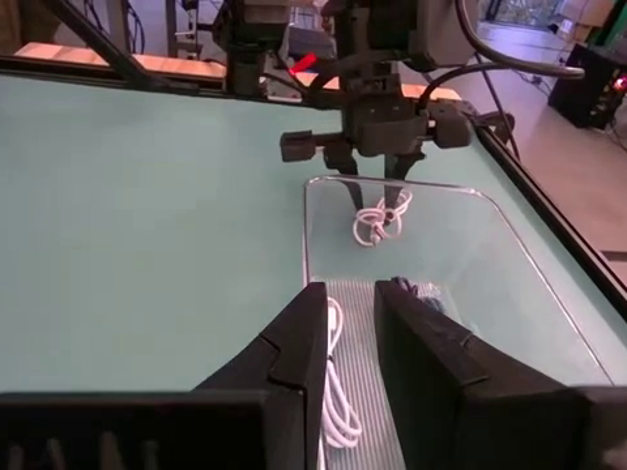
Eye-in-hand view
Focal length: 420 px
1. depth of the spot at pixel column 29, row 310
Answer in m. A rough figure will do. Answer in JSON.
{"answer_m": 0.31}
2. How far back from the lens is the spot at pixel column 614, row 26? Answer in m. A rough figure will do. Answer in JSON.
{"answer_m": 3.31}
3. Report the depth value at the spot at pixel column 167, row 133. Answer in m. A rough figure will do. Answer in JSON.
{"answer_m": 0.52}
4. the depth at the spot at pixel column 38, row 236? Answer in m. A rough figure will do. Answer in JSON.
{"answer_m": 0.36}
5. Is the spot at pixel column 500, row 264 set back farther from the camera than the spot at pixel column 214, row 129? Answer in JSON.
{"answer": false}
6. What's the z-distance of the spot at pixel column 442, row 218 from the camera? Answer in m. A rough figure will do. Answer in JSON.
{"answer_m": 0.35}
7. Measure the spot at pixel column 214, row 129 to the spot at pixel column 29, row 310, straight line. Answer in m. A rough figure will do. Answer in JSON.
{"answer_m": 0.31}
